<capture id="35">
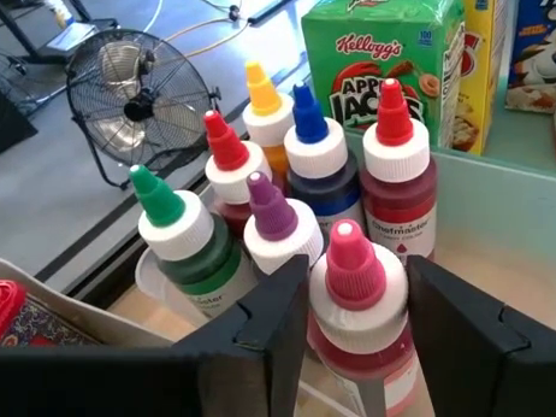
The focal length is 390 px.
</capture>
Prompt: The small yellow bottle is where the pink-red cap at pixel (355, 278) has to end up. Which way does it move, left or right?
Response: Left

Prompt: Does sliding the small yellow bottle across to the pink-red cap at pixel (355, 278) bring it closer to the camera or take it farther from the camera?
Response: Closer

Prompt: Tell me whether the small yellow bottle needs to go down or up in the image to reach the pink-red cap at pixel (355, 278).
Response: Down

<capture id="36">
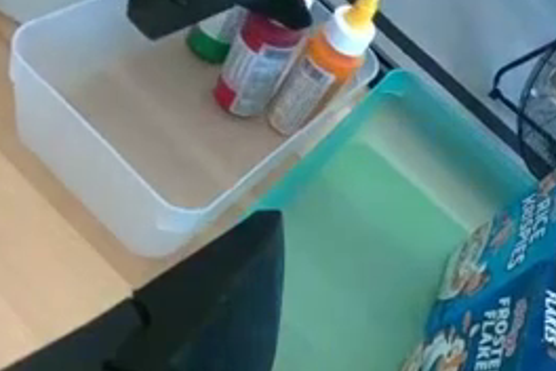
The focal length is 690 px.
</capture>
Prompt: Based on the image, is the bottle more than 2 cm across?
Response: Yes

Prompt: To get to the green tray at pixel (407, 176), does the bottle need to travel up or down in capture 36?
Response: Down

